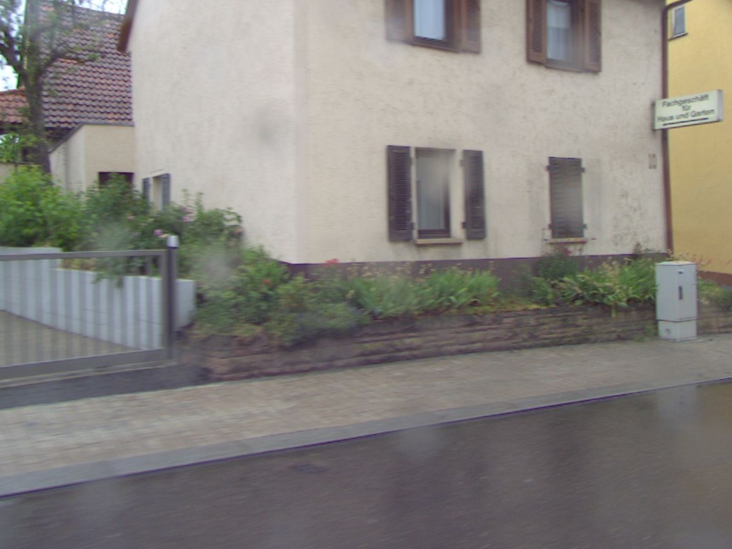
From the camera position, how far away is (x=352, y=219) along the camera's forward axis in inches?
346

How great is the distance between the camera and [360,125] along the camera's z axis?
881 cm

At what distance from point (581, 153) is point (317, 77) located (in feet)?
17.0

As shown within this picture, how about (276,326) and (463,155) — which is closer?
(276,326)

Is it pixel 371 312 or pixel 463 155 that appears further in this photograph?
pixel 463 155

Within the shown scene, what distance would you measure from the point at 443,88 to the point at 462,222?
1902mm

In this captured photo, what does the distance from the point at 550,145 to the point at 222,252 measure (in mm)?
5769

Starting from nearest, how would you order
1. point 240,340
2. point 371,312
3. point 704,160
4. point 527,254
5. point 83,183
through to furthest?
point 240,340 → point 371,312 → point 527,254 → point 83,183 → point 704,160

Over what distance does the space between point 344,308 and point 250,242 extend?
2078 mm

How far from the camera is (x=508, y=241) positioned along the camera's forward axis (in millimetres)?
10497

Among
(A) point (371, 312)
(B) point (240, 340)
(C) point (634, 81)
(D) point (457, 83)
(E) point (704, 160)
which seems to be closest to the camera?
(B) point (240, 340)

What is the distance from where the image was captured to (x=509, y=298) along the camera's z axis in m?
9.49

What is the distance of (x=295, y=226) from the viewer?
8.25 m

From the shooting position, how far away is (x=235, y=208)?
9.58 m

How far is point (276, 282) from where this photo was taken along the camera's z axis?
8.09 metres

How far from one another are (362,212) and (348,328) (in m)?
1.79

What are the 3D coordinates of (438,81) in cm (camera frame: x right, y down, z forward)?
(103, -269, 958)

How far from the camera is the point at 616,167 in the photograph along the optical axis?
11931 millimetres

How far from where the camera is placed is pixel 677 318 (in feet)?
35.4

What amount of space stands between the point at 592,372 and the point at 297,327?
135 inches

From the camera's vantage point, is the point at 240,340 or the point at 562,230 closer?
the point at 240,340

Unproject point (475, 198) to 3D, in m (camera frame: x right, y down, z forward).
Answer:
(1.61, -1.09, 10.00)

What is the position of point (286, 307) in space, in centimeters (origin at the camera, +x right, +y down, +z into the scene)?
(-91, 36, 743)
